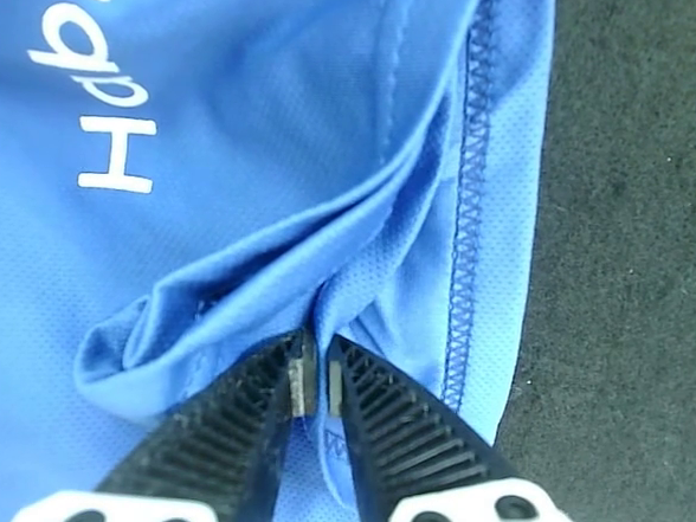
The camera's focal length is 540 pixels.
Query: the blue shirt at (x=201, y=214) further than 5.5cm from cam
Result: Yes.
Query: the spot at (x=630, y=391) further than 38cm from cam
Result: No.
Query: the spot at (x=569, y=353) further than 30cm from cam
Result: No.
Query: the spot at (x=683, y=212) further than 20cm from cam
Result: No.
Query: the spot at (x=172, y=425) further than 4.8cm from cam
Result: Yes.
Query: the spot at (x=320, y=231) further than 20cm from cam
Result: No.
